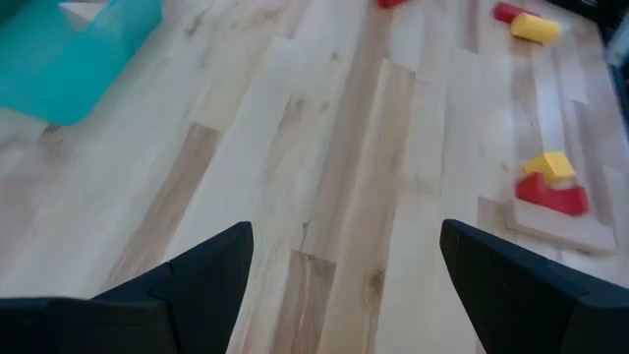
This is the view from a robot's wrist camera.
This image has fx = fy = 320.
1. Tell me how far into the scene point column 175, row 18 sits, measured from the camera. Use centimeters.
Approximately 34.1 cm.
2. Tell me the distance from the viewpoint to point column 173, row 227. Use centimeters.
Approximately 24.8 cm.
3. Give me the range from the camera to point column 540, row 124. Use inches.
Approximately 16.1 in.
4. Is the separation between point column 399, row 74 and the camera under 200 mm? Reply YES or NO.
NO.
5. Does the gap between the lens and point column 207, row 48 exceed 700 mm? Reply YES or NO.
NO.
